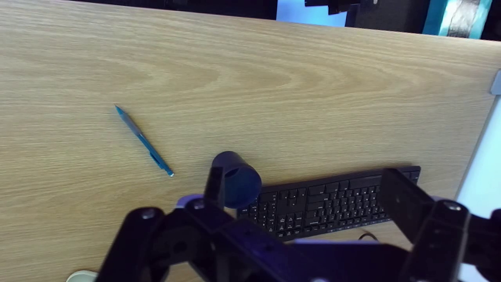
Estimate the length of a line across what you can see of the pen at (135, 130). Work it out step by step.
True size: about 14.4 cm
Opposite edges: (115, 105), (171, 176)
Size in the image = sqrt((171 - 115)^2 + (176 - 105)^2) = 90 px
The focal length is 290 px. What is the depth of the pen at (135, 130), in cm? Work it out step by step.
Distance from the camera = focal length * true size / size in the image = 290 * 14.4 / 90 = 46.4 cm
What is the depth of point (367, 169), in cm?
61.4
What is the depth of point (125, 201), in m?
0.488
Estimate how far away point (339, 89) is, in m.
0.518
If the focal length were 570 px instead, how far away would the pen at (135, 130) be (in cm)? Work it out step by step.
Distance from the camera = focal length * true size / size in the image = 570 * 14.4 / 90 = 91.2 cm
